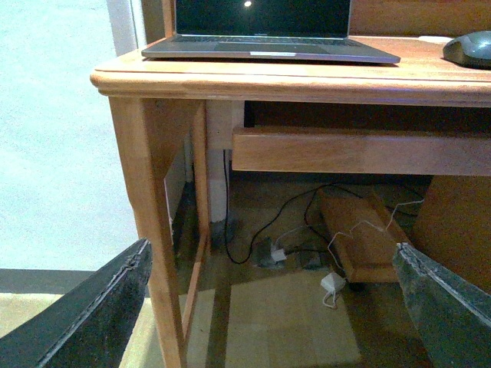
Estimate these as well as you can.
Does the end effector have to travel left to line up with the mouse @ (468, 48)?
no
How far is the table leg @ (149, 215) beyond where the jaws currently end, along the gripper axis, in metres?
0.251 m
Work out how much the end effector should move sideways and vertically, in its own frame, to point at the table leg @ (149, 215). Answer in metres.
left 0.132 m; down 0.160 m
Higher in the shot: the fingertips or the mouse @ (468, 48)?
the mouse @ (468, 48)
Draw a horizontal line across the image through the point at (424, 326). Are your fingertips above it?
yes
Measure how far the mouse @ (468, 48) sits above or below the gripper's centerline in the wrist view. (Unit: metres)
up 0.033 m
